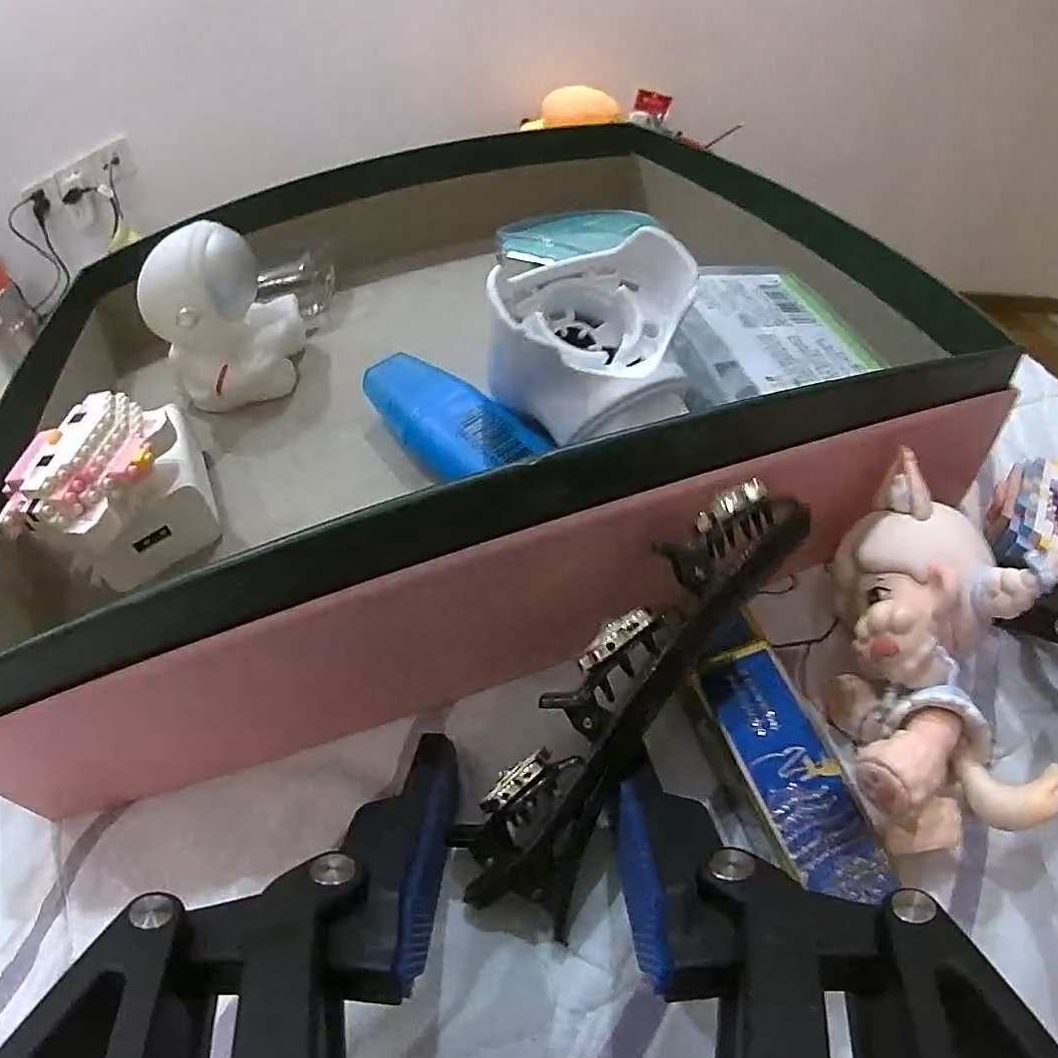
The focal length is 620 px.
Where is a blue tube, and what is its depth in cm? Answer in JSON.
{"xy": [450, 416], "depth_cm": 15.5}
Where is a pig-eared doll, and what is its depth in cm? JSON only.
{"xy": [908, 655], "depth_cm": 9.2}
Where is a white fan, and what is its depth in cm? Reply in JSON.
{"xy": [599, 336], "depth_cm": 14.8}
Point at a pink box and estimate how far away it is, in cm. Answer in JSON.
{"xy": [440, 625], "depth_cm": 10.9}
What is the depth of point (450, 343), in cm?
20.9
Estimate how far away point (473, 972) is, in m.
0.098
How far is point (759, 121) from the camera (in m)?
1.012
